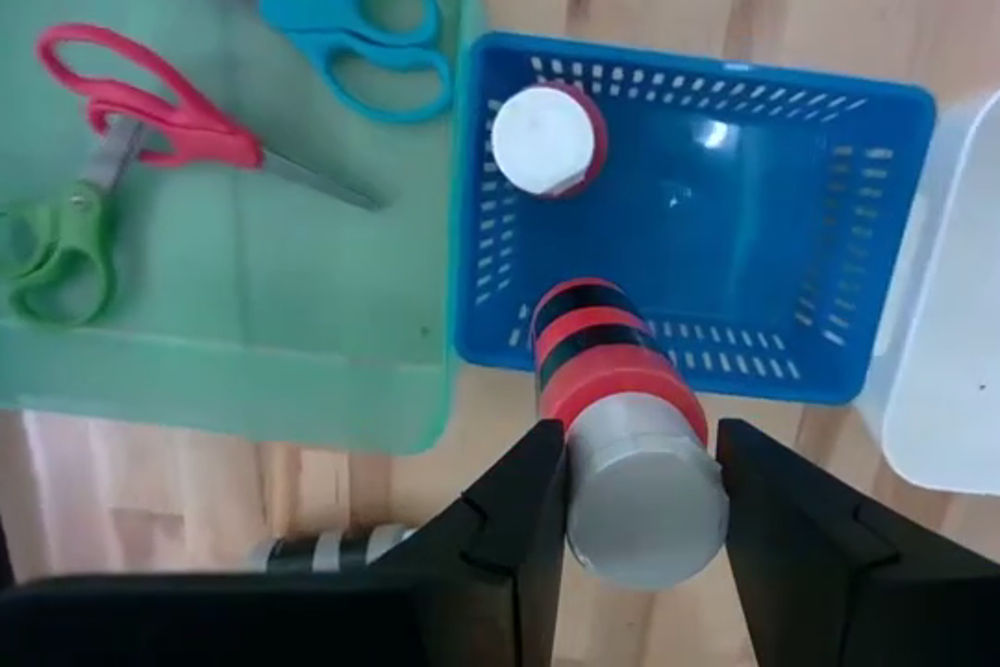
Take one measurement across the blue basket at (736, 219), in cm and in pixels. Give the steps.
Actual span ≈ 15.0 cm
Opposite edges: (463, 195), (896, 250)
Apparent span = √((896 - 463)² + (250 - 195)²) = 436 px
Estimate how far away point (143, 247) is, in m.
0.266
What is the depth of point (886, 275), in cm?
20.9
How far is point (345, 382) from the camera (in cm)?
28.6
